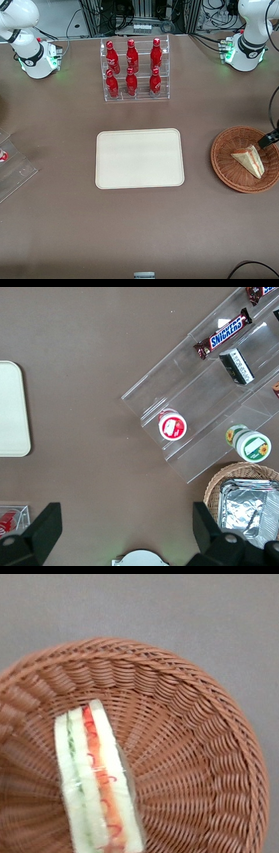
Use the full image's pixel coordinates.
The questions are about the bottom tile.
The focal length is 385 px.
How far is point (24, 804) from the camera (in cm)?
37.9
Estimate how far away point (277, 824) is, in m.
0.397
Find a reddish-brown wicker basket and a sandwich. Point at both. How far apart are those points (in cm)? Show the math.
Reddish-brown wicker basket: pixel (203, 758), depth ≈ 37.2 cm
Sandwich: pixel (97, 792), depth ≈ 27.7 cm
Difference across the image ≈ 10.4 cm
Depth difference = 37.2 - 27.7 = 9.5 cm
Straight-line distance = sqrt(difference across the image^2 + depth difference^2) = sqrt(10.4^2 + 9.5^2) = 14.1 cm
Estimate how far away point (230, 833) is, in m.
0.356
